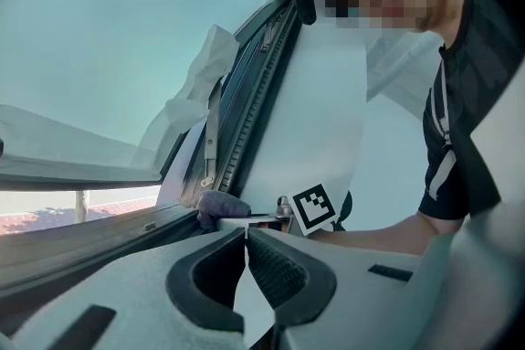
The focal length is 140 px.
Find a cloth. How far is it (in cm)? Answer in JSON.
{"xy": [223, 202], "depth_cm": 22.3}
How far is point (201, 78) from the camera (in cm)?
25.5
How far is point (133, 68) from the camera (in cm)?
15.9
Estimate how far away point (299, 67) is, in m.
0.348
